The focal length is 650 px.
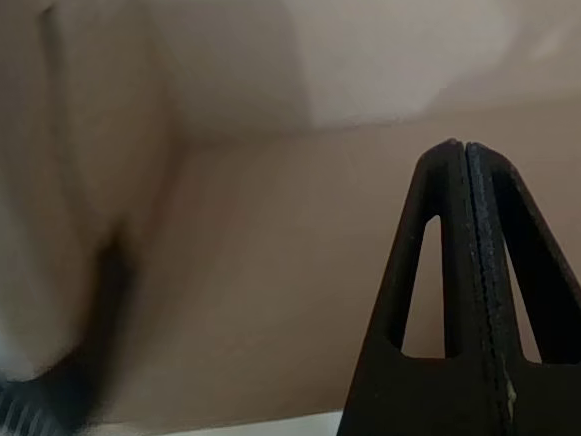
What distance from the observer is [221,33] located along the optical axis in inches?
8.73

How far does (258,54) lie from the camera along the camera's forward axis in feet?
0.738

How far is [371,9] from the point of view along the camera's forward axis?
0.217 metres

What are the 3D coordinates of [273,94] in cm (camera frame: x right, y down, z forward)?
(-0.5, -4.3, 23.1)

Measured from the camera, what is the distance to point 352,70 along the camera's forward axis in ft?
0.745

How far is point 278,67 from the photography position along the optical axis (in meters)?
0.227

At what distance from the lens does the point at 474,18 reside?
0.218m

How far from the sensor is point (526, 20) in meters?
0.217

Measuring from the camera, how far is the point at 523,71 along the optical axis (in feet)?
0.741

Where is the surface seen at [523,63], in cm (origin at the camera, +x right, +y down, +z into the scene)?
(8.5, -5.6, 22.4)

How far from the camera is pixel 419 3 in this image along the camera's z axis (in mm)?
215
